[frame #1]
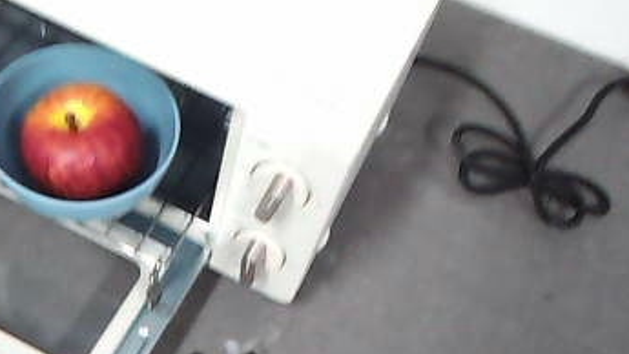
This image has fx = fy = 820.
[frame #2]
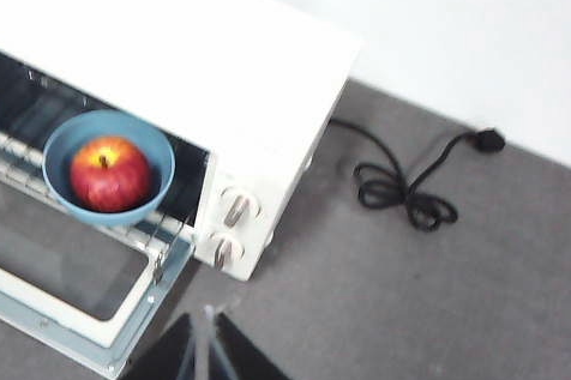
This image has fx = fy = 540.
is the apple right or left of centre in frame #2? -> left
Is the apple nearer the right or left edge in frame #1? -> left
